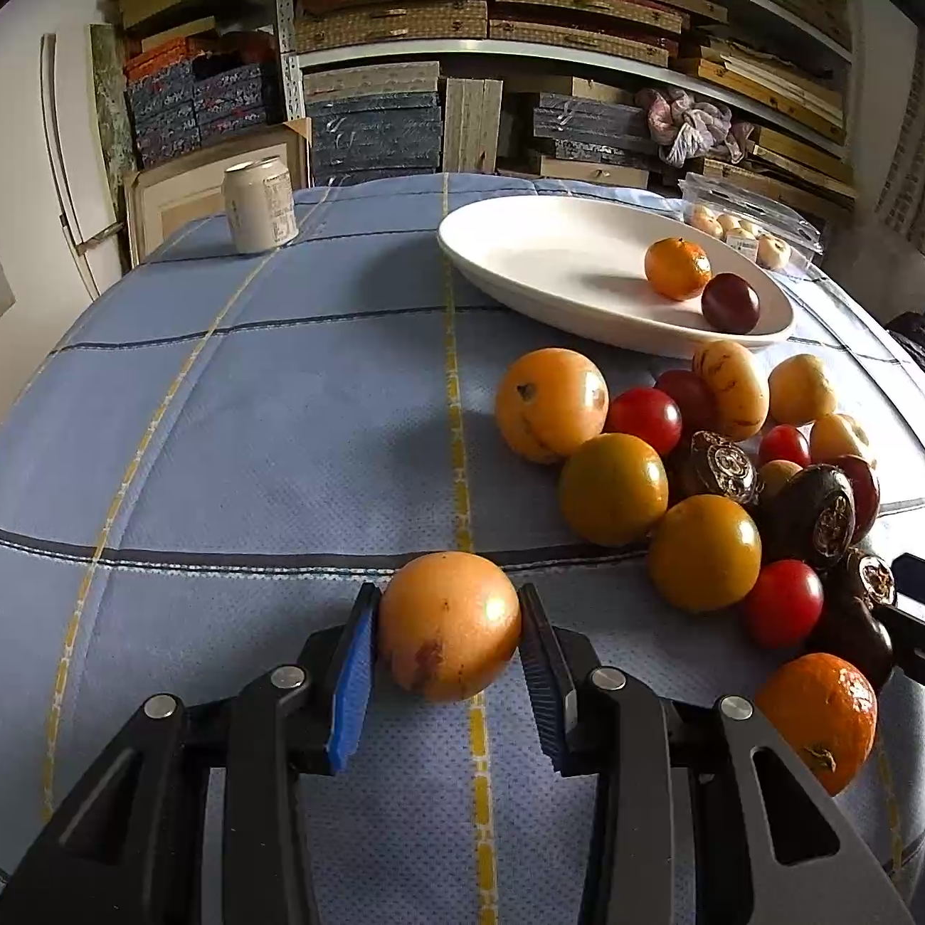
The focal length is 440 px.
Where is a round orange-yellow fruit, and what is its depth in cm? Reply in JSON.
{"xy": [450, 627], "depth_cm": 9.9}
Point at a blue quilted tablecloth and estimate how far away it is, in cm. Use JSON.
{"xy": [277, 426], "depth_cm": 18.8}
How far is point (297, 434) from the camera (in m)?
0.18
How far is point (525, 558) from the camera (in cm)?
14.6
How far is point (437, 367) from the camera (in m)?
0.21
